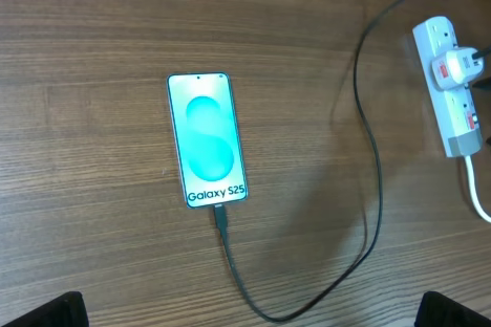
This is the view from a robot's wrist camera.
The span of the phone along its longest direction is 14.4 centimetres.
The physical width of the phone comes out to 6.9 centimetres.
As for the white adapter at [434, 31] and the phone, the farther away is the white adapter.
Going straight from the white adapter at [434, 31] to the phone at [198, 90] covers 36.2 centimetres.
